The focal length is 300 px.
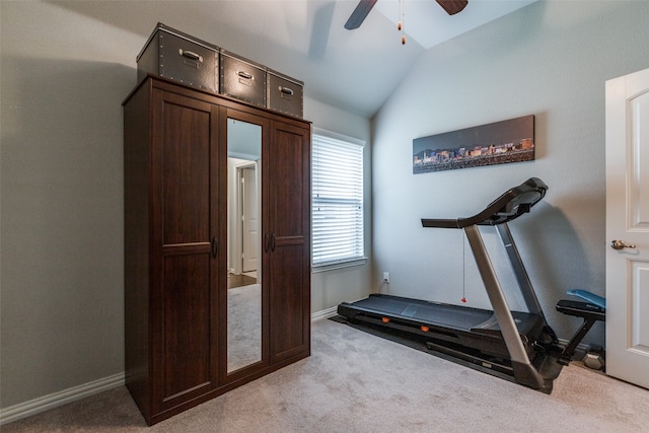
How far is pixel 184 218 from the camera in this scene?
1808 mm

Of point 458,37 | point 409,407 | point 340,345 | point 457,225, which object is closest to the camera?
point 409,407

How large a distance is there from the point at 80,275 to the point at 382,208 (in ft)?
10.4

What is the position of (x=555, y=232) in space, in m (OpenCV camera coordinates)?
(2.07, 0.15, 2.67)

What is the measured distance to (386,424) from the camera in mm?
1678

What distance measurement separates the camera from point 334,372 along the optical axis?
2.26 meters

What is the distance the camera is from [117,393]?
1.98m

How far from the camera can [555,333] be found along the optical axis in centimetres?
268

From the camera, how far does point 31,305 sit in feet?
5.86

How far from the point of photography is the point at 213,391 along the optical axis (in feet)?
6.33

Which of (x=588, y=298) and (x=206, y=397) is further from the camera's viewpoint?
(x=588, y=298)

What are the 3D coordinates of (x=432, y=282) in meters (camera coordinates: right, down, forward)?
(1.26, 0.77, 3.46)

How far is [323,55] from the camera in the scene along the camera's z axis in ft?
9.73

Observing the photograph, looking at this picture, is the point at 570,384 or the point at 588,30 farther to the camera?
the point at 588,30

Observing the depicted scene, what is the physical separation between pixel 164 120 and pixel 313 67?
1.81 metres

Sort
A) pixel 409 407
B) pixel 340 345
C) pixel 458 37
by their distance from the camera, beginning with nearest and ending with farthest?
pixel 409 407, pixel 340 345, pixel 458 37

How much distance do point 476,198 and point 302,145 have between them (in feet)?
6.36

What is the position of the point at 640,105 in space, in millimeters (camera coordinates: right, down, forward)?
(2150, -752, 2023)

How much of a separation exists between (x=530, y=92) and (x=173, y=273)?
337cm

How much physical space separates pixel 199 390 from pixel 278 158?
166cm

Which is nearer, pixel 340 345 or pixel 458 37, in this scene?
pixel 340 345

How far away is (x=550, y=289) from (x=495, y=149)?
1.40m

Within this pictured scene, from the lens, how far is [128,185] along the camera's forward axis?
2.00 meters
